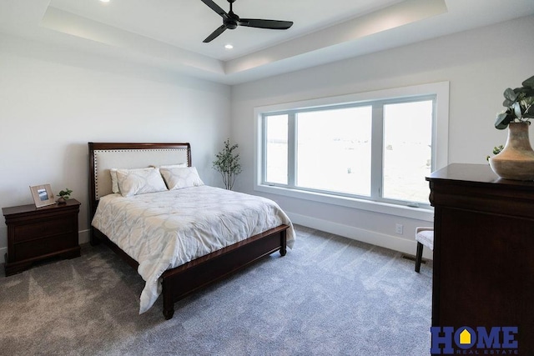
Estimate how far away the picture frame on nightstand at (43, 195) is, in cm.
310.4
